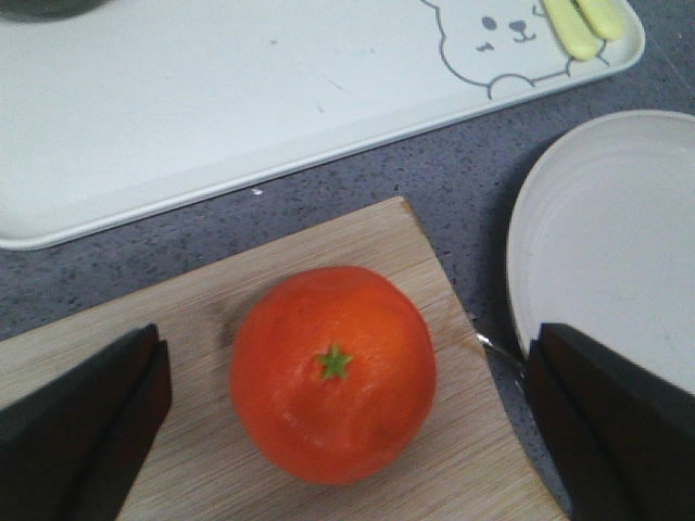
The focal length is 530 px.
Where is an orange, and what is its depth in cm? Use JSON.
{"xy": [331, 368], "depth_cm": 16.4}
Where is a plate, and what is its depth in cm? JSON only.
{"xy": [602, 239], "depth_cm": 28.1}
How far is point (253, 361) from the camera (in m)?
0.172
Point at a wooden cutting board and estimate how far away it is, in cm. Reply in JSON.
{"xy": [464, 469], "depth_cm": 21.1}
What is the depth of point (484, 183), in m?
0.284
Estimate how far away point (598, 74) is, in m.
0.308
